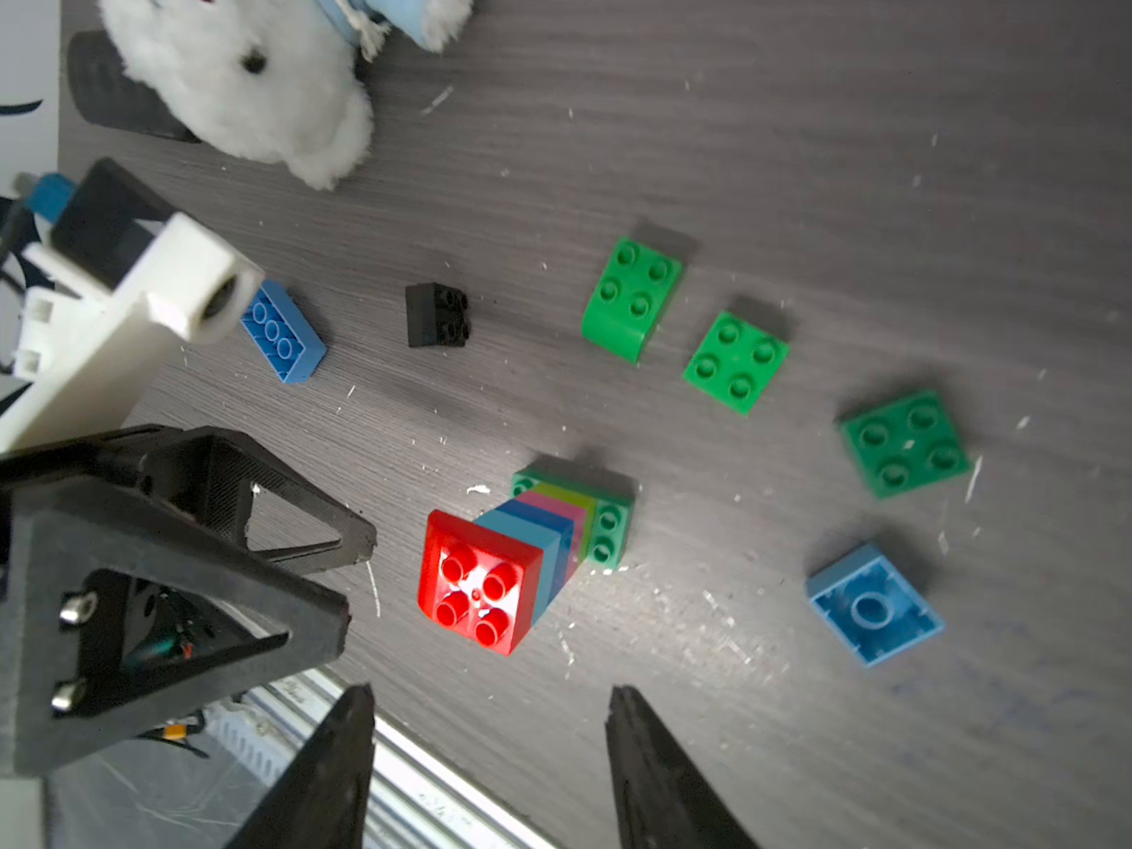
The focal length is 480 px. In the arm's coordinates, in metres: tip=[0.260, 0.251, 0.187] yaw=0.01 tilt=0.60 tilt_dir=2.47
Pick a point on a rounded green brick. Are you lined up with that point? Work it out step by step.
Rounded green brick: pixel (631, 305)
Where the gripper would land if lowered straight down: (662, 510)
Gap right in the picture ≈ -0.013 m
Gap up in the picture ≈ 0.094 m
Picture right, in the arm's axes = (cos(yaw), sin(yaw)) = (cos(0.01), sin(0.01)) = (1.000, 0.010)
Picture up, in the arm's axes = (-sin(yaw), cos(yaw)) = (-0.010, 1.000)
Move = gap right * picture right + gap up * picture up = -0.013 * (1.000, 0.010) + 0.094 * (-0.010, 1.000) = (-0.014, 0.094) m
Target = tip + move = (0.260, 0.251) + (-0.014, 0.094) = (0.246, 0.345) m
Length of the move = sqrt((-0.014)^2 + 0.094^2) = 0.095 m
Lined up (within 0.02 m)? 0.095 >= 0.02, so no
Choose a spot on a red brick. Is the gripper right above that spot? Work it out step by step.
Red brick: pixel (478, 589)
Where the gripper would land if lowered straight down: (662, 510)
Gap right in the picture ≈ -0.041 m
Gap up in the picture ≈ -0.007 m
Picture right, in the arm's axes = (cos(yaw), sin(yaw)) = (cos(0.01), sin(0.01)) = (1.000, 0.010)
Picture up, in the arm's axes = (-sin(yaw), cos(yaw)) = (-0.010, 1.000)
Move = gap right * picture right + gap up * picture up = -0.041 * (1.000, 0.010) + (-0.007) * (-0.010, 1.000) = (-0.041, -0.007) m
Target = tip + move = (0.260, 0.251) + (-0.041, -0.007) = (0.219, 0.244) m
Length of the move = sqrt((-0.041)^2 + (-0.007)^2) = 0.042 m
Lined up (within 0.02 m)? 0.042 >= 0.02, so no
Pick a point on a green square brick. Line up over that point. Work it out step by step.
Green square brick: pixel (735, 361)
Where the gripper would land if lowered straight down: (662, 510)
Gap right in the picture ≈ 0.032 m
Gap up in the picture ≈ 0.071 m
Picture right, in the arm's axes = (cos(yaw), sin(yaw)) = (cos(0.01), sin(0.01)) = (1.000, 0.010)
Picture up, in the arm's axes = (-sin(yaw), cos(yaw)) = (-0.010, 1.000)
Move = gap right * picture right + gap up * picture up = 0.032 * (1.000, 0.010) + 0.071 * (-0.010, 1.000) = (0.031, 0.071) m
Target = tip + move = (0.260, 0.251) + (0.031, 0.071) = (0.291, 0.322) m
Length of the move = sqrt(0.031^2 + 0.071^2) = 0.077 m
Lined up before moving (within 0.02 m)? 0.077 >= 0.02, so no
